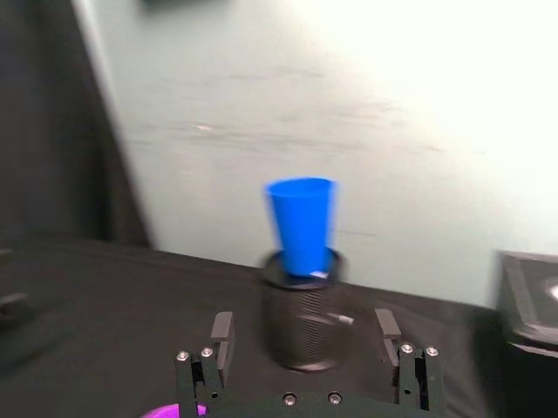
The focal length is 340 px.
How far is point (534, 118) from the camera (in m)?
0.527
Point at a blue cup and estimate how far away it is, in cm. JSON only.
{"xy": [301, 200], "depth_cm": 28.8}
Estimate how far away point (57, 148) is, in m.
0.813
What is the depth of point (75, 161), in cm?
85.2
